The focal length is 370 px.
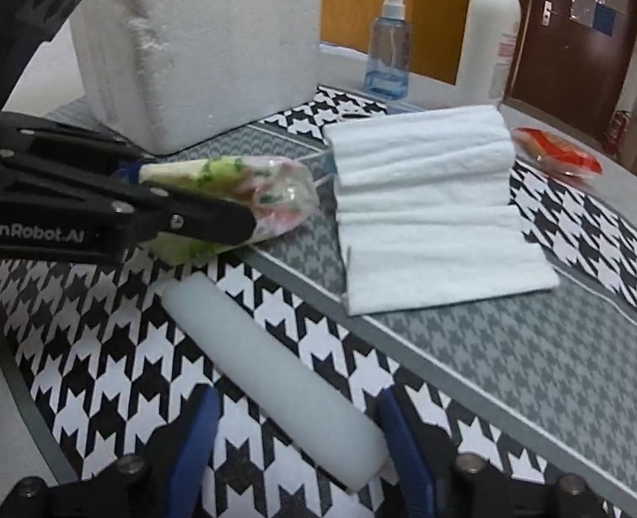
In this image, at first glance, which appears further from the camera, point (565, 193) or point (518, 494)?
point (565, 193)

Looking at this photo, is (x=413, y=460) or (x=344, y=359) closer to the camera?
(x=413, y=460)

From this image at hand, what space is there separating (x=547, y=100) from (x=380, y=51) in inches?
140.09

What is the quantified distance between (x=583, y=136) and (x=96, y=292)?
3775 millimetres

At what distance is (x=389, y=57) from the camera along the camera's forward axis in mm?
330

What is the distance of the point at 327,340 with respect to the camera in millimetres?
143

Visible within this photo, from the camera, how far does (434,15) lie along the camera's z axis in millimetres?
1237

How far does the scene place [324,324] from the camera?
0.149 meters

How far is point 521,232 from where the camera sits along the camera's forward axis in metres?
0.202

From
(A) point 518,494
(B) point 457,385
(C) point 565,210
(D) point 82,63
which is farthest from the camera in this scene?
(D) point 82,63

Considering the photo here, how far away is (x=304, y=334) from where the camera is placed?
14.5 centimetres

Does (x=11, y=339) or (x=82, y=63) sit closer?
(x=11, y=339)

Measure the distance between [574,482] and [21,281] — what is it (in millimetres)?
253

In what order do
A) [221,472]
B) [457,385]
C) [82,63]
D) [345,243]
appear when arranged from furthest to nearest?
[82,63], [345,243], [457,385], [221,472]

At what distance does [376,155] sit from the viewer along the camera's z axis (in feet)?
0.610

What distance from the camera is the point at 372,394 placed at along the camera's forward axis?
127 mm

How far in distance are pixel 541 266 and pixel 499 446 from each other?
10.4 centimetres

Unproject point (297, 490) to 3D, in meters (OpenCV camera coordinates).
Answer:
(-0.006, 0.073, 0.100)

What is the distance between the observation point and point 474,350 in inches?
5.57

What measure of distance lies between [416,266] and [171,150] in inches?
7.55

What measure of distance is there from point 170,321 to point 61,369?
0.055 meters

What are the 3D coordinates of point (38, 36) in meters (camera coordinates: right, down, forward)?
(-0.112, -0.097, 0.097)

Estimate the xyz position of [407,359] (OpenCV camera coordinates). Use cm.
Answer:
(3.5, 3.9, 13.8)
